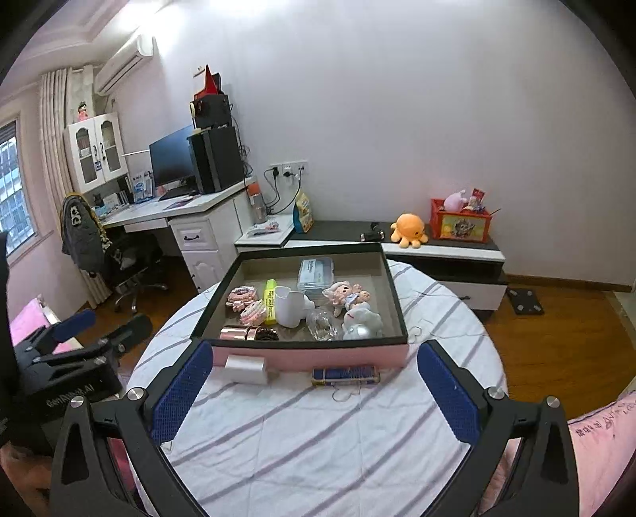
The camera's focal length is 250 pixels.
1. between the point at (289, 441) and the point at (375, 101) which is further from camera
the point at (375, 101)
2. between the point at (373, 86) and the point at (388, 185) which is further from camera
the point at (388, 185)
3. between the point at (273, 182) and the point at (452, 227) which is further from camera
the point at (273, 182)
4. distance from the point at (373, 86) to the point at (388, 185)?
59.7 cm
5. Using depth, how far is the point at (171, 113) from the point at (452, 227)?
207.1 cm
